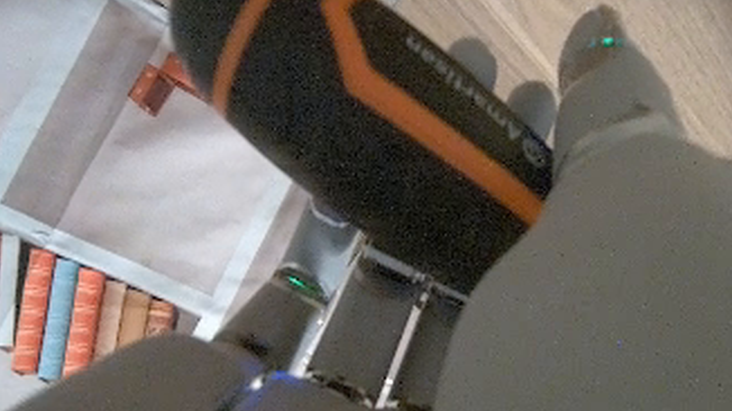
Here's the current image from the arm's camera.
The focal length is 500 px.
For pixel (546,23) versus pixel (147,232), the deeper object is pixel (147,232).
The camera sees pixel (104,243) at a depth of 462 mm.
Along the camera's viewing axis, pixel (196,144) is 490 mm out.
